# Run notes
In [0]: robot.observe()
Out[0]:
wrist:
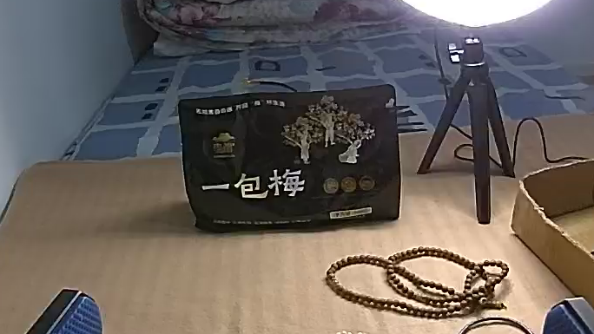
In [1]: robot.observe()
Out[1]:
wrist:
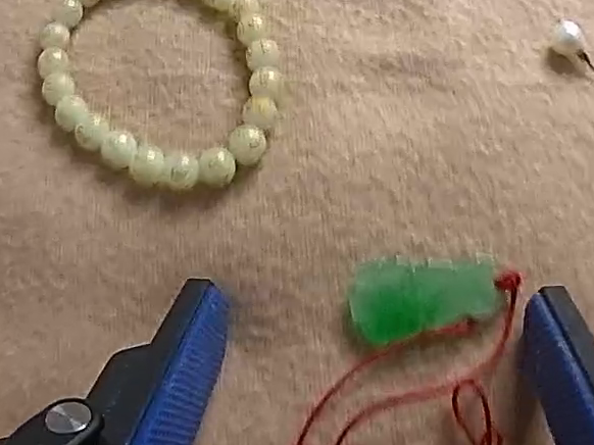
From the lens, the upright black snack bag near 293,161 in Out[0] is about 58.6 cm away.
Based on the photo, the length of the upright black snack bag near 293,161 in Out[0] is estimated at 23.8 cm.
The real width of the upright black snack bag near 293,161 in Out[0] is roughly 15.1 cm.
